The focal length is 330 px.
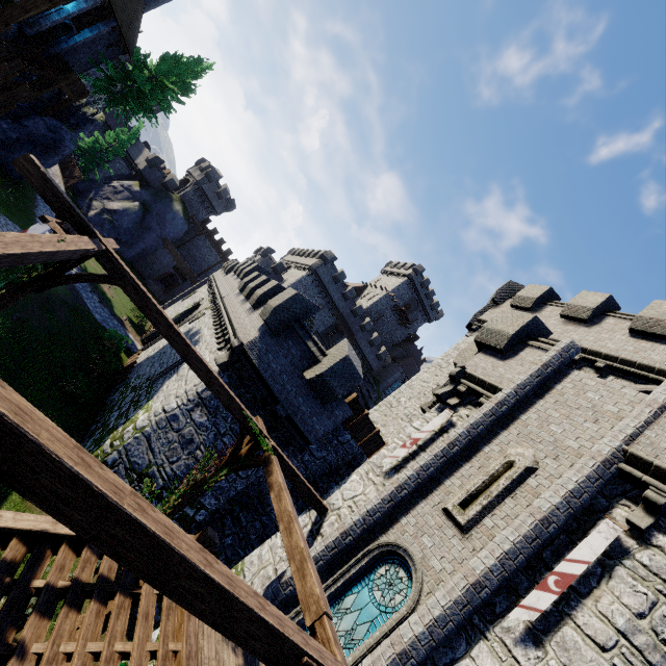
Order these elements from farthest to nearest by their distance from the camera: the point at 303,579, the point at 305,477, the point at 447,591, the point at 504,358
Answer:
the point at 305,477 > the point at 504,358 > the point at 447,591 > the point at 303,579

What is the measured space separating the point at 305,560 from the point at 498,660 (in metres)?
4.20

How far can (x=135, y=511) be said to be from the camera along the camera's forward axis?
2.56 m

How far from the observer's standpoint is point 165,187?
4678 centimetres

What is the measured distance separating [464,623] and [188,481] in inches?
278

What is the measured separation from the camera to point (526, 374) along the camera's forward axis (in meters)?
10.4

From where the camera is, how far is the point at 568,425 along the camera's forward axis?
29.5 feet

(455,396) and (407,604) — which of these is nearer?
(407,604)

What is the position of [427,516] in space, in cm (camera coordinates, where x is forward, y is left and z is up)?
(887, -251, -489)

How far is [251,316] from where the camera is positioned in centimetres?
1636

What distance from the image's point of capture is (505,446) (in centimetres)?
938

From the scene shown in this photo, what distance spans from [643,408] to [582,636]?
5038 millimetres

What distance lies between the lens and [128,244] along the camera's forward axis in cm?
4359

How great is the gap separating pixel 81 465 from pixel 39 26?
109 ft

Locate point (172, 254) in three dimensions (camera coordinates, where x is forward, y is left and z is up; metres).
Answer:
(47.56, 22.96, 11.22)

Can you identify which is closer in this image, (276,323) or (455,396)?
(455,396)

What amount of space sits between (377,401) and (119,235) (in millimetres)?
44447

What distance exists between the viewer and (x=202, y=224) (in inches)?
2170

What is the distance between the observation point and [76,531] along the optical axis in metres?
2.38

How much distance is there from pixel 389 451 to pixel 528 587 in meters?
5.14

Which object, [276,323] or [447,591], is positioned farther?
[276,323]

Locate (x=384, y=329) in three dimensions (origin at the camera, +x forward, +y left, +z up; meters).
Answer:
(60.81, -9.41, 0.67)

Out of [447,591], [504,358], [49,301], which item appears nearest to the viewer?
[447,591]
